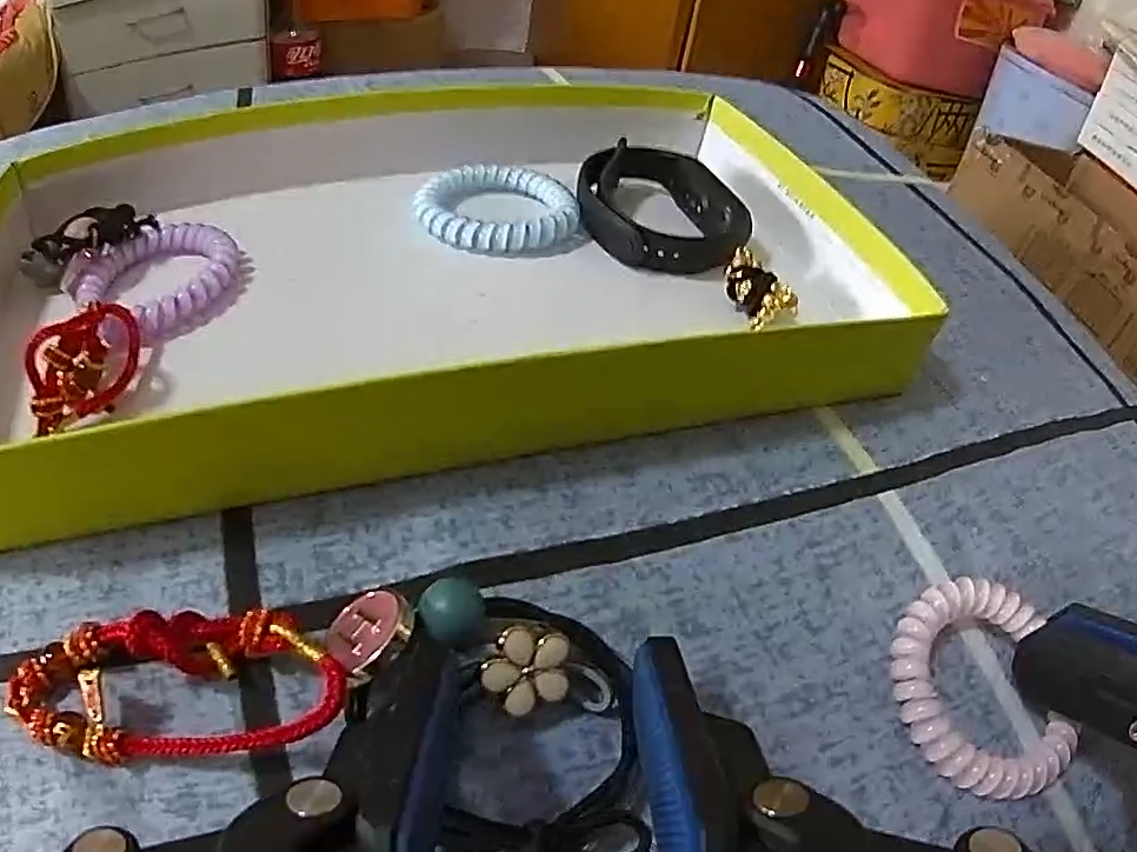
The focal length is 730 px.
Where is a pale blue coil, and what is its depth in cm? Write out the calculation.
Location: (432, 207)
Endpoints: (412, 210), (579, 210)
Apparent span = 579 - 412 = 167 px
Physical span: about 5.3 cm
Distance = focal length * physical span / apparent span = 730 * 5.3 / 167 = 23.2 cm
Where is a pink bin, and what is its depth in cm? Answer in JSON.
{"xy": [929, 21], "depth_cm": 73.3}
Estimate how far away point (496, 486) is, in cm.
15.9
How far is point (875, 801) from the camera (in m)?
0.120
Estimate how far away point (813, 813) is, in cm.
7.1
